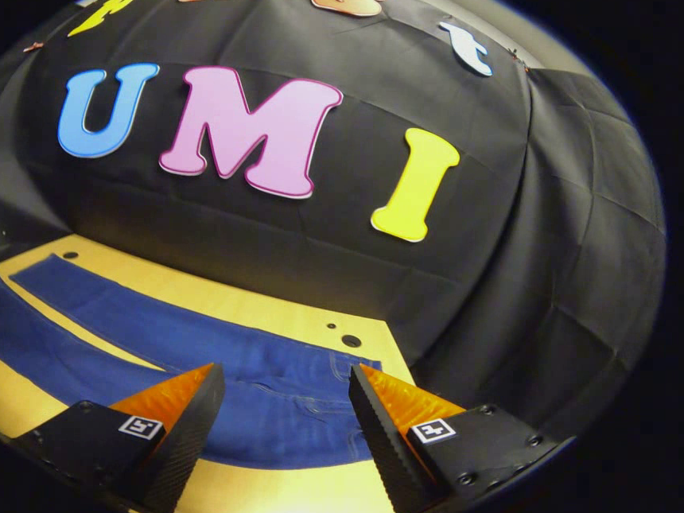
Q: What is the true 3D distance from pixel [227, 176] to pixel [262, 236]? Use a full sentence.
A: From pixel [227, 176] to pixel [262, 236] it is 7.0in.
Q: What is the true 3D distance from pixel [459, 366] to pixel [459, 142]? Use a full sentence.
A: From pixel [459, 366] to pixel [459, 142] it is 28.8in.
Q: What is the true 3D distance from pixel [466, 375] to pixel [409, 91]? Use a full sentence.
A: From pixel [466, 375] to pixel [409, 91] it is 35.4in.
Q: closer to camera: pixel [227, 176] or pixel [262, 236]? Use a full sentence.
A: Pixel [227, 176] and pixel [262, 236] differ in depth, and the closer of them is pixel [227, 176].
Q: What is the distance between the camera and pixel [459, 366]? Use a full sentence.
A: The z-distance from the camera to pixel [459, 366] is 27.6in.
